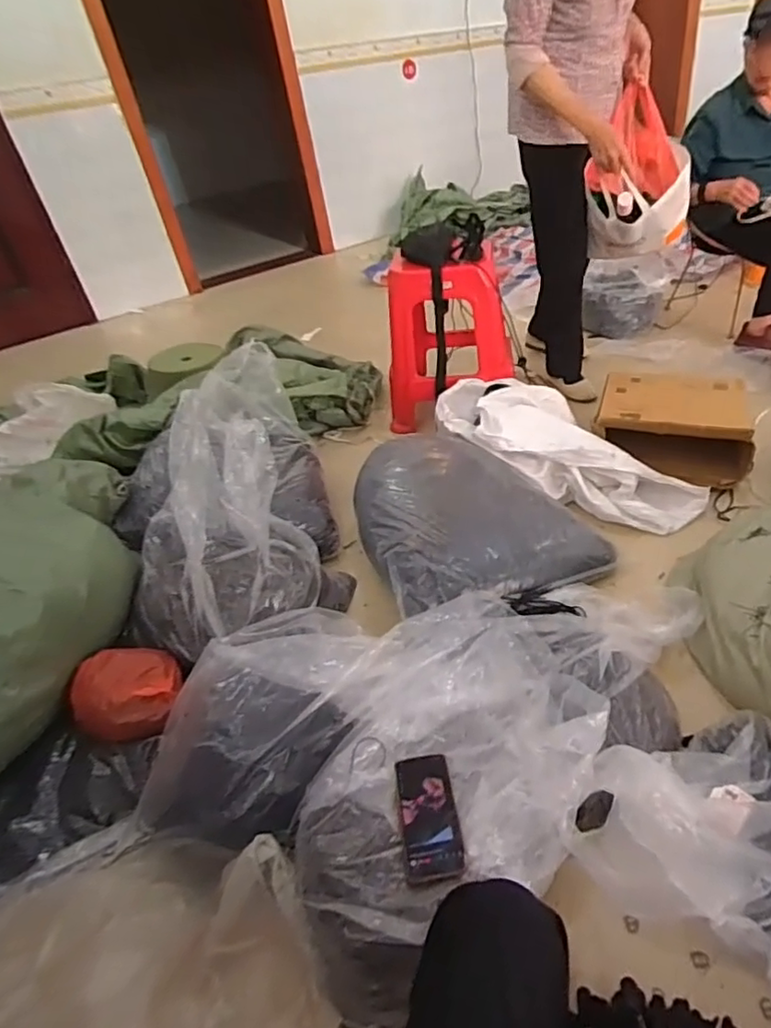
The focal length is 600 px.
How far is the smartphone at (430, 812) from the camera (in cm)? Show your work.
Edge pixels: (420, 756), (438, 882)
Actual size across the line of sight: about 16.4 cm
Size in the image = sqrt((438 - 420)^2 + (882 - 756)^2) = 127 px
Distance from the camera = focal length * actual size / size in the image = 600 * 16.4 / 127 = 77.5 cm
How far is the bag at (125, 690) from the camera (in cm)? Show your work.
Edge pixels: (68, 691), (180, 691)
Actual size across the line of sight: about 18.3 cm
Size in the image = 180 - 68 = 112 px
Distance from the camera = focal length * actual size / size in the image = 600 * 18.3 / 112 = 98.0 cm
